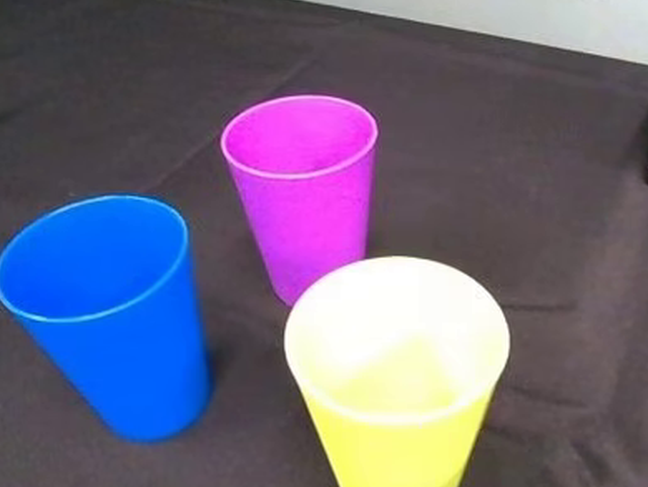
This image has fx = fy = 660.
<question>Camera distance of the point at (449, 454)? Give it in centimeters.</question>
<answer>Somewhere near 18.2 cm.</answer>
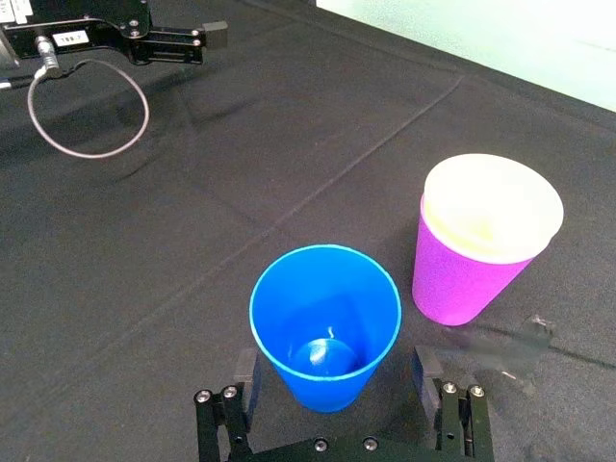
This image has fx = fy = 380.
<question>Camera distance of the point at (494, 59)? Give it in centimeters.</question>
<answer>Somewhere near 69.1 cm.</answer>
